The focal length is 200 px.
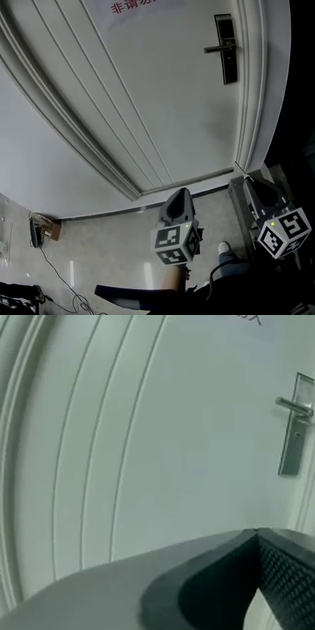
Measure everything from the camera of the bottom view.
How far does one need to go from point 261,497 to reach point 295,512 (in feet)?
0.449

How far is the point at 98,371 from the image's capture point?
51.8 centimetres

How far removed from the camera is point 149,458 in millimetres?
552

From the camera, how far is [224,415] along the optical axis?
52.1 centimetres

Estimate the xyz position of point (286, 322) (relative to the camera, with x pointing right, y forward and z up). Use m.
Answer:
(0.363, 0.444, 0.473)

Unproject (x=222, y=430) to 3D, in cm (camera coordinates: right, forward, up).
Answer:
(16.9, 53.0, 11.2)

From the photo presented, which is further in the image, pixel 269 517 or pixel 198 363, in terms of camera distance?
pixel 269 517

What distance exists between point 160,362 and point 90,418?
223 millimetres

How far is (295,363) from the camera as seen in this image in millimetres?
472

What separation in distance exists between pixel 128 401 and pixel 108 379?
0.077m

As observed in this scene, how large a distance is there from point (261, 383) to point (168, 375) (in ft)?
0.867

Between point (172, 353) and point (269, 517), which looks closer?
point (172, 353)

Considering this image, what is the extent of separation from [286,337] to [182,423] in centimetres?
43.0

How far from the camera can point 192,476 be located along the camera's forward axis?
1.826 feet

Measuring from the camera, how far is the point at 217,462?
54.7cm

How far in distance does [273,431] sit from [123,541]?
0.523 m

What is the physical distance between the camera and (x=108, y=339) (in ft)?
1.640

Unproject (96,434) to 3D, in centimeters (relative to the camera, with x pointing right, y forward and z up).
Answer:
(-15.5, 54.8, 9.0)

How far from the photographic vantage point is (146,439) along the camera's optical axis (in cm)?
54.3

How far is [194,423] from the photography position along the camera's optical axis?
0.530 m
